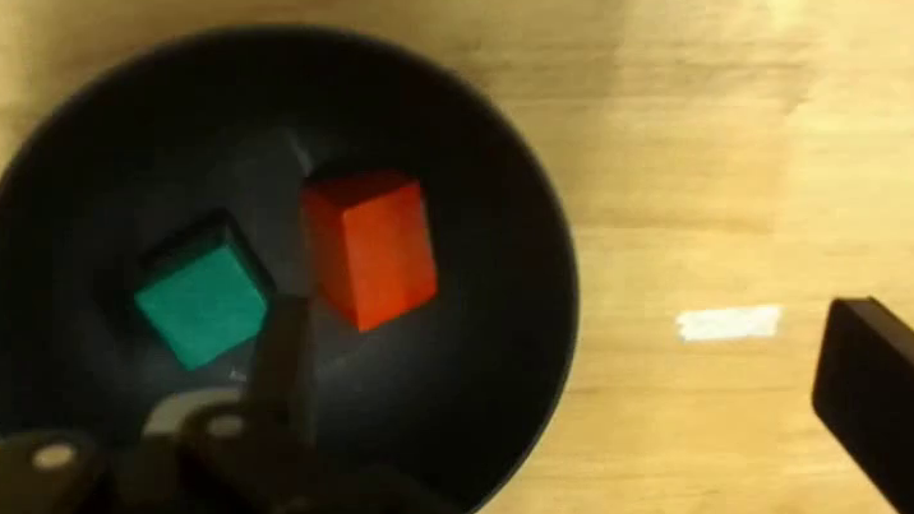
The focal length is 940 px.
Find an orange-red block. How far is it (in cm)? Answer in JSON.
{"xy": [363, 209], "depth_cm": 30.2}
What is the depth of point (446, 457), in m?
0.321
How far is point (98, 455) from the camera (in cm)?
10.6
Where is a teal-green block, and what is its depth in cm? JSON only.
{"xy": [203, 305], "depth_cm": 30.7}
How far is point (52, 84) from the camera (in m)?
0.302
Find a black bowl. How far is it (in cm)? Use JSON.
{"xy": [243, 110], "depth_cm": 30.3}
